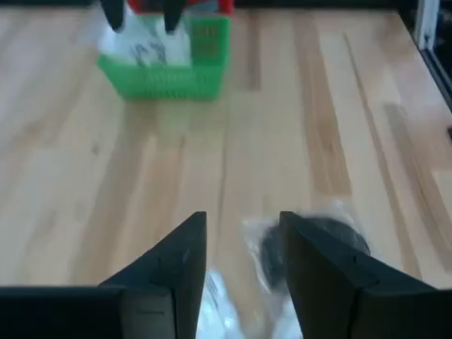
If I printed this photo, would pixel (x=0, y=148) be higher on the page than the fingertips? Yes.
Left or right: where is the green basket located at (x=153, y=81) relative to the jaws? To reach the green basket located at (x=153, y=81), the hand has to go left.
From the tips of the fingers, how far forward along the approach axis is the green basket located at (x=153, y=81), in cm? Looking down the gripper's axis, the fingertips are behind the green basket located at (x=153, y=81) by 28.2 cm.
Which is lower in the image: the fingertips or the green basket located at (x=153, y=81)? The fingertips are lower in the image.
